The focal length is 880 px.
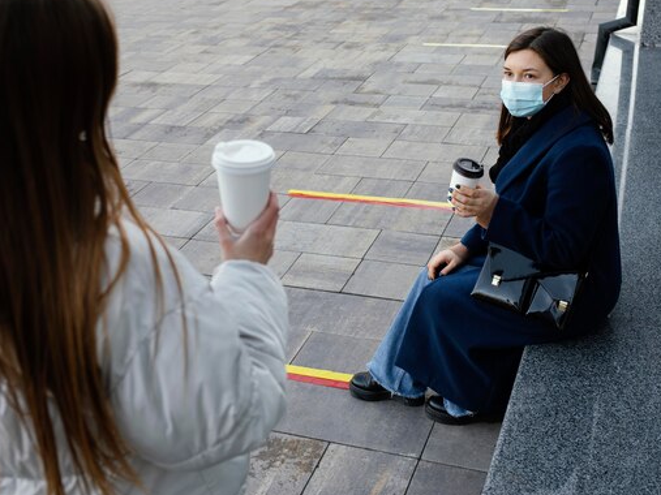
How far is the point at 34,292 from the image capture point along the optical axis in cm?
138

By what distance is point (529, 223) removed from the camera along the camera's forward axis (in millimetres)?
3374

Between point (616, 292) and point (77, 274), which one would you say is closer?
point (77, 274)

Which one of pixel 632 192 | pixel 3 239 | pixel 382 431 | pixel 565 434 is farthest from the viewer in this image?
pixel 632 192

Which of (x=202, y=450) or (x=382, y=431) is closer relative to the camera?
(x=202, y=450)

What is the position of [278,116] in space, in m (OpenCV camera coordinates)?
(-0.51, -1.28, 8.59)

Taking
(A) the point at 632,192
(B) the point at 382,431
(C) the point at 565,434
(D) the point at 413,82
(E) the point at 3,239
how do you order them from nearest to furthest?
1. (E) the point at 3,239
2. (C) the point at 565,434
3. (B) the point at 382,431
4. (A) the point at 632,192
5. (D) the point at 413,82

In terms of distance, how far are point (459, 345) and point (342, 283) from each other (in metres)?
1.72

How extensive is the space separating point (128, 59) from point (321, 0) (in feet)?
15.0

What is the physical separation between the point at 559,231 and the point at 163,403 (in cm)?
219

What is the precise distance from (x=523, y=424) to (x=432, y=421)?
2.48 ft

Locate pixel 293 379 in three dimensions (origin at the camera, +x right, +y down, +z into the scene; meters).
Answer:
(-0.19, 0.67, 4.47)

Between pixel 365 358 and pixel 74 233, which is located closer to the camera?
pixel 74 233

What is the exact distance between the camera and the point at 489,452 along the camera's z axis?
3807 mm

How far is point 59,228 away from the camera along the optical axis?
1.38 meters

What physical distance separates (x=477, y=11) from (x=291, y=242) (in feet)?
27.5

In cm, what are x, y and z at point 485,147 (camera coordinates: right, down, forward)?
(132, -85, 744)

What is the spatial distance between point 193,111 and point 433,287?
5705mm

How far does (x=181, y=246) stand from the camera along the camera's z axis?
6013 millimetres

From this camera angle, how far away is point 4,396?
150 centimetres

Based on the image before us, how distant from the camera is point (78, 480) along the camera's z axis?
161 centimetres

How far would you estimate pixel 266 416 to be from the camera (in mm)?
1615

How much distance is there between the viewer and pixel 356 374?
4323 mm
